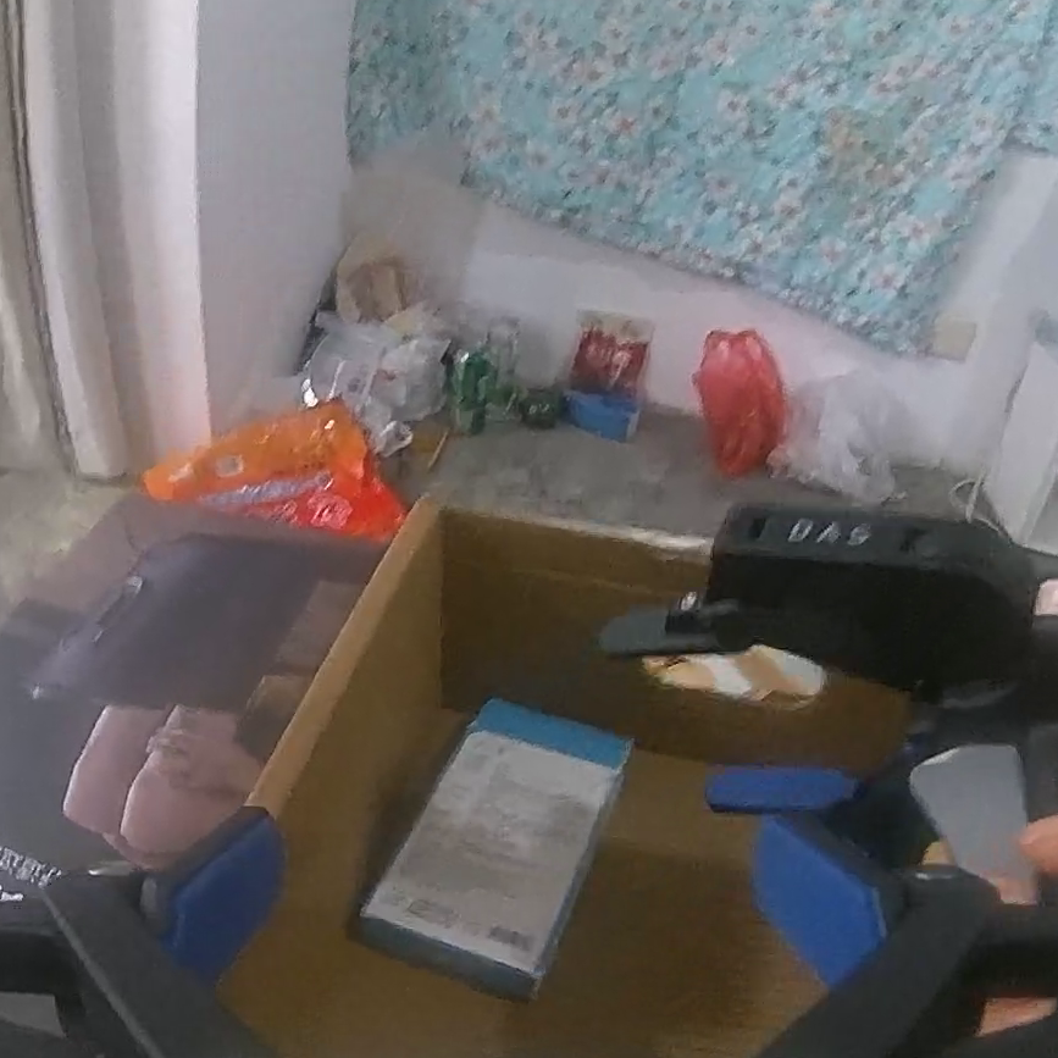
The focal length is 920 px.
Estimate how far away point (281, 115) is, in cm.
139.2
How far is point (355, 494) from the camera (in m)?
1.42
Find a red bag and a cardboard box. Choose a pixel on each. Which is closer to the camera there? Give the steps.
Red bag: pixel (743, 402), depth: about 164.4 cm
Cardboard box: pixel (669, 969), depth: about 34.4 cm
Depths: 34.4 < 164.4
Answer: cardboard box
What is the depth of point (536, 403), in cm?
176.7
